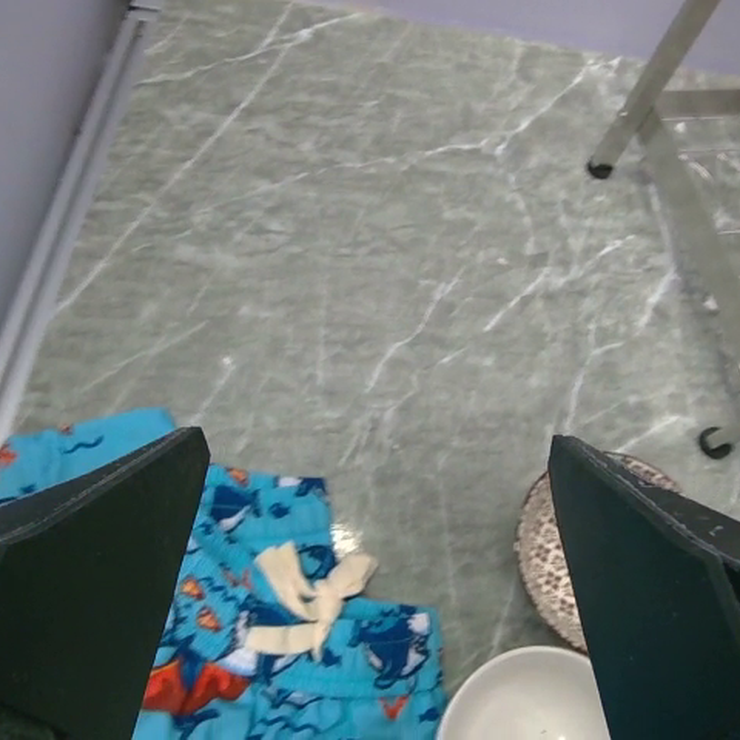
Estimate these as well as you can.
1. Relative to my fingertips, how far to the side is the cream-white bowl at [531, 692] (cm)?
Maybe 7.9 centimetres to the right.
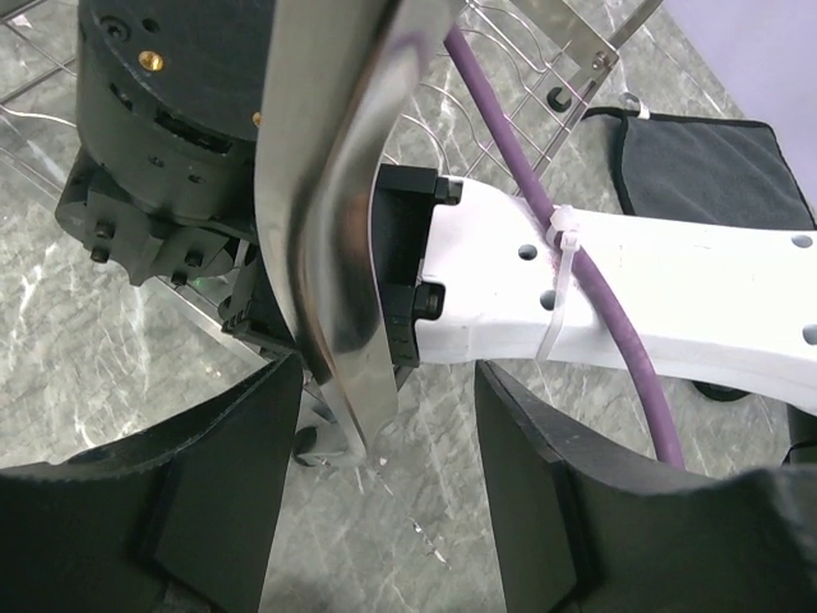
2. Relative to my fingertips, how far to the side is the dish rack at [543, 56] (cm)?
Maybe 13.2 centimetres to the right.
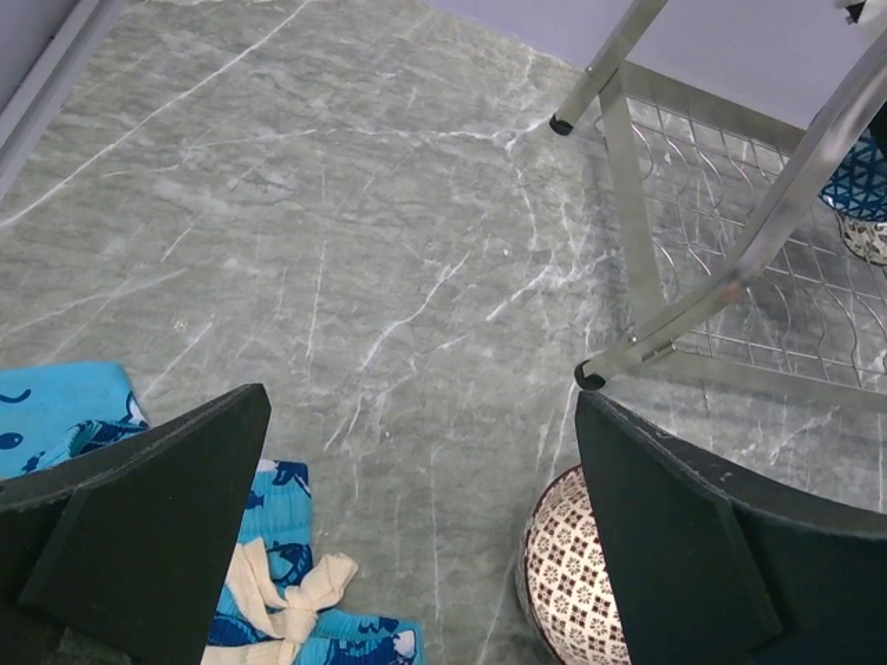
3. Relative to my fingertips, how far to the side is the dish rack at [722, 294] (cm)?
Maybe 15.6 centimetres to the right.
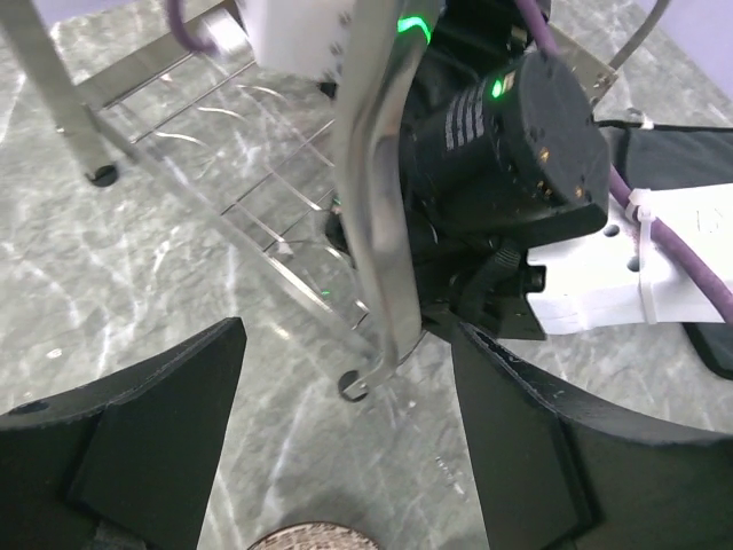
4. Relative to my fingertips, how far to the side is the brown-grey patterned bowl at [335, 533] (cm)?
Maybe 1.1 centimetres to the left.
